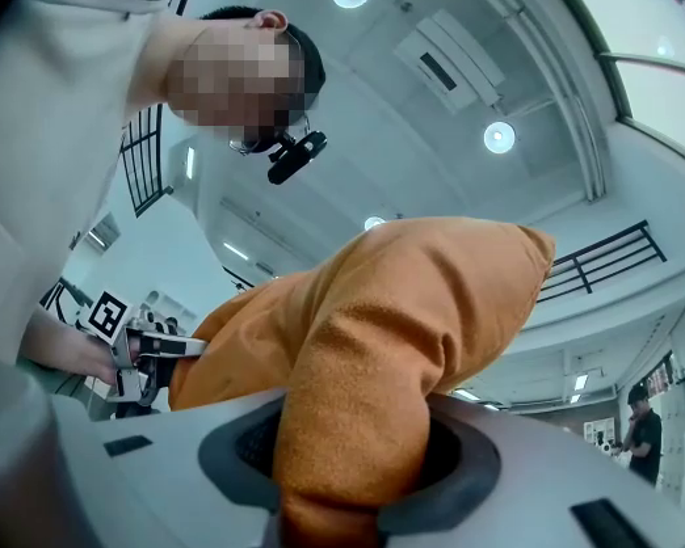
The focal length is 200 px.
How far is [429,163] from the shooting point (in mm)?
3854

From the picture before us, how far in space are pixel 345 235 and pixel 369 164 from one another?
7.202ft

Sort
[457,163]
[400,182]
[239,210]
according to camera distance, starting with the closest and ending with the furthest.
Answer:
[457,163]
[400,182]
[239,210]

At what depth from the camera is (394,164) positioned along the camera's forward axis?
4158 millimetres

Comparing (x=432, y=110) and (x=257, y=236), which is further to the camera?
(x=257, y=236)

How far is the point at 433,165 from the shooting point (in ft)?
12.667

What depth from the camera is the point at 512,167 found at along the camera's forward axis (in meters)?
3.017

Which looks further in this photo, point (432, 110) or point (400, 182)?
point (400, 182)

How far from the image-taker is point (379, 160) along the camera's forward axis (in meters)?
4.192

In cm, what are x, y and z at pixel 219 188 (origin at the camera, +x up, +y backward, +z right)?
(277.2, -561.2, -390.6)

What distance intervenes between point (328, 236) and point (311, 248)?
0.850m

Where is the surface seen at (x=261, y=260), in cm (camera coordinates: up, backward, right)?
(57.4, -772.5, -323.6)

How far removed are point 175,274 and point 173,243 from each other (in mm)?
610

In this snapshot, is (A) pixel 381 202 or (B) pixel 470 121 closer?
(B) pixel 470 121

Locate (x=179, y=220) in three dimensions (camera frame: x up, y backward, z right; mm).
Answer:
(1058, -3197, -3126)

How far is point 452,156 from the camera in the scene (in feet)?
11.573

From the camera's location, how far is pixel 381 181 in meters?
4.544

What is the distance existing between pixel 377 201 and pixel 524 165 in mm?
3447

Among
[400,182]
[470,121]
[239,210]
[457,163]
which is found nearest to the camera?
[470,121]

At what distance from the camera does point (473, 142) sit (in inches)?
123.18

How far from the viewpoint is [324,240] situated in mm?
6285

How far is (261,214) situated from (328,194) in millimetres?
2466

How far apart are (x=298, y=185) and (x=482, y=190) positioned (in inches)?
179.91
